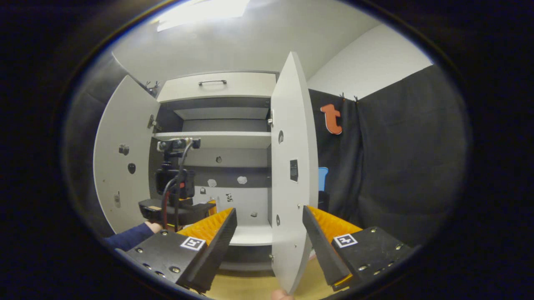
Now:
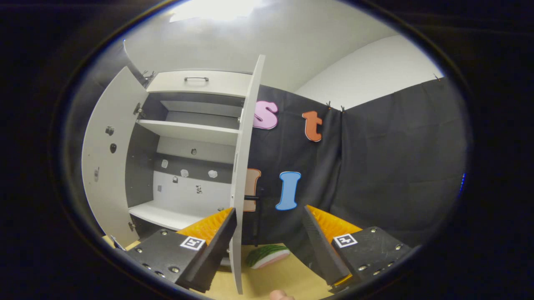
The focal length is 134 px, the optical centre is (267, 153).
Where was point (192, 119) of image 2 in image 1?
[210, 126]
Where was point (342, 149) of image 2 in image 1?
[362, 140]
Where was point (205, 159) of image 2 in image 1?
[231, 165]
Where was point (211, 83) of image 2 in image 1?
[230, 85]
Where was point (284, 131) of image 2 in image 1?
hidden
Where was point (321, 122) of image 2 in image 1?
[339, 114]
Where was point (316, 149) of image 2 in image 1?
[339, 142]
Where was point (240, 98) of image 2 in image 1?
[263, 99]
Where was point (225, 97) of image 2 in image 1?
[247, 99]
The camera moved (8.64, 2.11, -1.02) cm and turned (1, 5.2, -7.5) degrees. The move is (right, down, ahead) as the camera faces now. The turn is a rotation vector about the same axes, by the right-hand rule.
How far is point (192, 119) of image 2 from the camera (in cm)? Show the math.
Same point in image 1: (210, 126)
Lens distortion: too large to triangulate
Estimated depth ≈ 69.5 cm
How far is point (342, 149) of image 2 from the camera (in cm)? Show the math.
Same point in image 1: (362, 140)
Lens distortion: too large to triangulate
Estimated depth ≈ 90.2 cm
